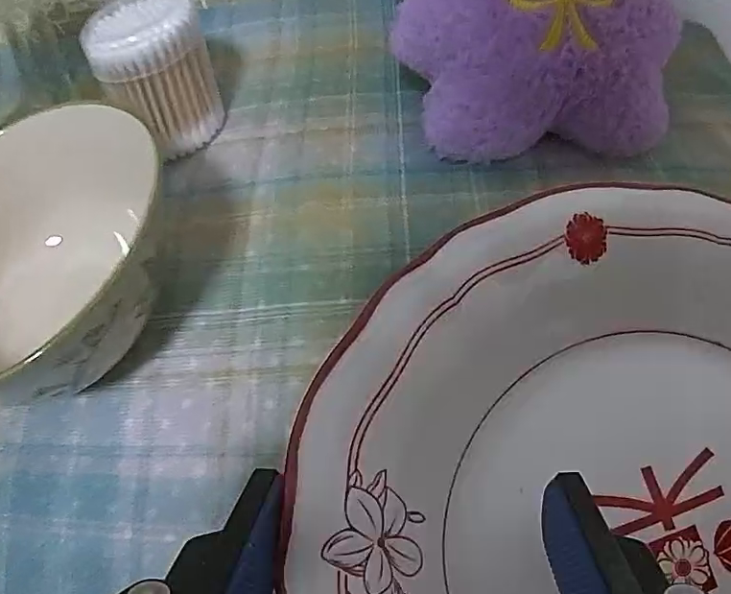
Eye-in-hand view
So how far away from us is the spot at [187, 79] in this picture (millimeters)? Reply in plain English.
About 257 millimetres from the camera.
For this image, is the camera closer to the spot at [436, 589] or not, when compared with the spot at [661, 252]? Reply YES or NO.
YES
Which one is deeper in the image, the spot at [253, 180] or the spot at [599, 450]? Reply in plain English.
The spot at [253, 180] is further.
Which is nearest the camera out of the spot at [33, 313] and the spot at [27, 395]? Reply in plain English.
Looks like the spot at [27, 395].
